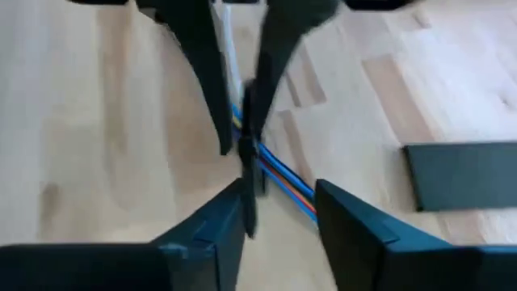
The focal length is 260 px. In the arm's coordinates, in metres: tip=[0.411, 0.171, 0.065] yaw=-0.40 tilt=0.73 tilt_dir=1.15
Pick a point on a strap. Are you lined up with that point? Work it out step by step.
Strap: pixel (249, 153)
Going straight down, the gripper lands at: (272, 213)
Gap right in the image ≈ -0.016 m
Gap up in the image ≈ 0.022 m
Image right, in the arm's axes = (cos(yaw), sin(yaw)) = (cos(-0.40), sin(-0.40)) = (0.921, -0.389)
Image up, in the arm's axes = (-sin(yaw), cos(yaw)) = (0.389, 0.921)
Move = gap right * image right + gap up * image up = -0.016 * (0.921, -0.389) + 0.022 * (0.389, 0.921) = (-0.006, 0.026) m
Goal = tip + move = (0.411, 0.171) + (-0.006, 0.026) = (0.405, 0.197) m
Length of the move = sqrt((-0.006)^2 + 0.026^2) = 0.027 m
Lined up (within 0.02 m)? 0.027 >= 0.02, so no
